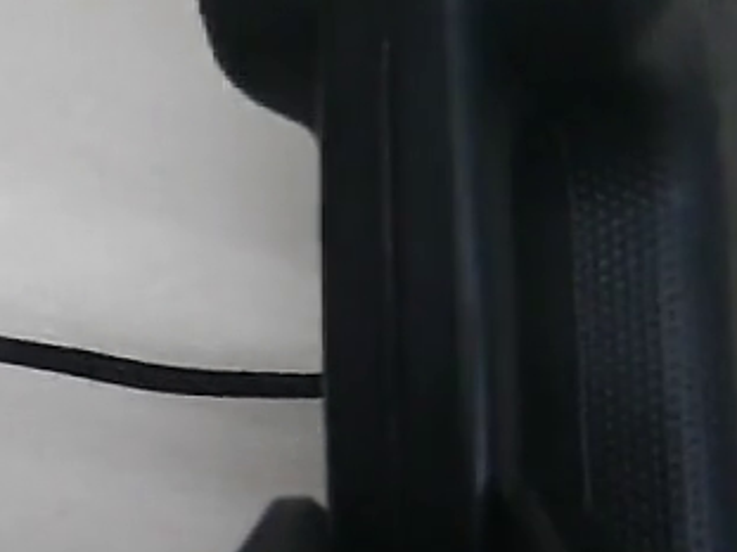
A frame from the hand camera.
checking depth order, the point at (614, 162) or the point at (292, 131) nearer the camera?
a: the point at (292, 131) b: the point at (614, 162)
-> b
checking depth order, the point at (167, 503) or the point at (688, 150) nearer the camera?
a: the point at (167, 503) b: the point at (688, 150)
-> b
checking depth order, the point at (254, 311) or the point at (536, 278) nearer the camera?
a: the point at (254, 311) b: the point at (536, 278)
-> b
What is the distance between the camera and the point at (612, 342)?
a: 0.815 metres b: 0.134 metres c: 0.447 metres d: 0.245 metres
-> b
